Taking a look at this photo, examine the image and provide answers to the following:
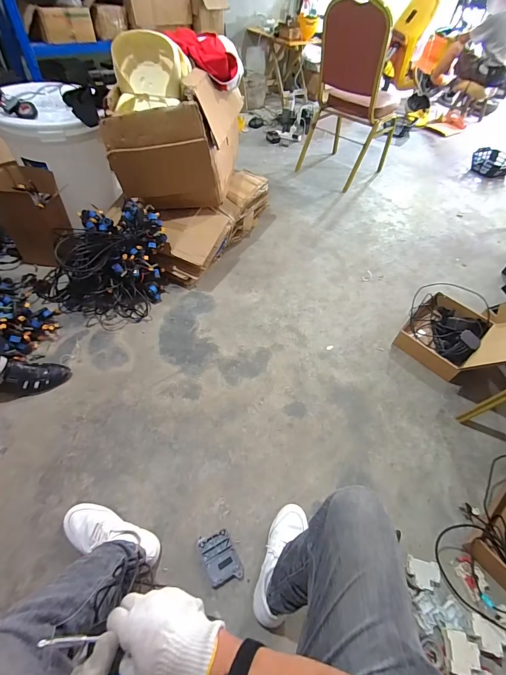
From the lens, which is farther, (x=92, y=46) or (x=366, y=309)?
(x=92, y=46)

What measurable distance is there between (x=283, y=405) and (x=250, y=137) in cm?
211.6

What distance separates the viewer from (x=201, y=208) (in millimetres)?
1369

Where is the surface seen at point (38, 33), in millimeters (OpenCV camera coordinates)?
(-1250, -1767, 1869)

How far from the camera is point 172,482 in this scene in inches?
36.26

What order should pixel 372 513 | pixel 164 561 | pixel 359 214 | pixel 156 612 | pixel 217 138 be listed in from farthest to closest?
pixel 359 214
pixel 217 138
pixel 164 561
pixel 372 513
pixel 156 612

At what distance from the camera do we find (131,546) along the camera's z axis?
723mm

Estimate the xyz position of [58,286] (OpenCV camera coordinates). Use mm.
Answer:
(-791, -205, 1307)

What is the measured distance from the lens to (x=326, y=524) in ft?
1.712

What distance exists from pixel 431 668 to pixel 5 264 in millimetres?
1850

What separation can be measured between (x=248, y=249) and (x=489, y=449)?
1.301m

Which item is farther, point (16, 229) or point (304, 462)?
point (16, 229)

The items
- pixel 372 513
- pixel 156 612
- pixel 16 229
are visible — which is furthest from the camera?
pixel 16 229

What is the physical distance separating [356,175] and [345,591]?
223.1 cm

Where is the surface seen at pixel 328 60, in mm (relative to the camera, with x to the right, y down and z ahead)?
(393, -1447, 1675)

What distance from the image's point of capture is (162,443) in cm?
99.6

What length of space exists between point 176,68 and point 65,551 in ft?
4.919

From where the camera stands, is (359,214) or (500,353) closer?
(500,353)

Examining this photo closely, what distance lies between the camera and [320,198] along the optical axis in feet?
6.382

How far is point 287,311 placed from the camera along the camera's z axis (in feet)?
4.546

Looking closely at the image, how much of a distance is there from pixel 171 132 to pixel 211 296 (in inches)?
23.92

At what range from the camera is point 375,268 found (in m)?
1.596

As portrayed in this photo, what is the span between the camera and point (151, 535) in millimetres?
804
